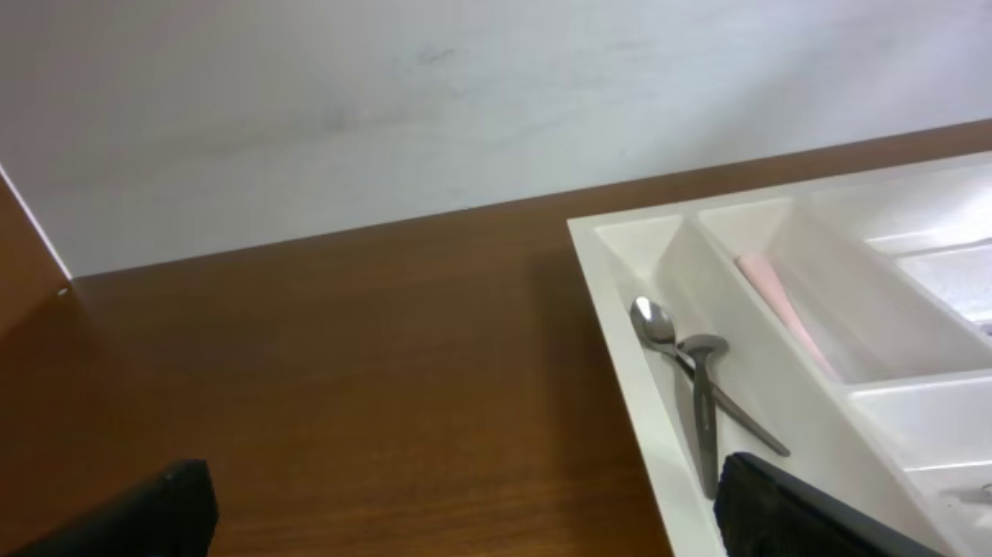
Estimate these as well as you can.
the spoon located at [652, 320] distance from fingertips = 31.5 centimeters.
the slim shiny metal utensil located at [703, 346] sideways correction = Right by 15.3 centimeters.
gripper advance needed to reach the slim shiny metal utensil located at [703, 346] = 22.8 centimeters.
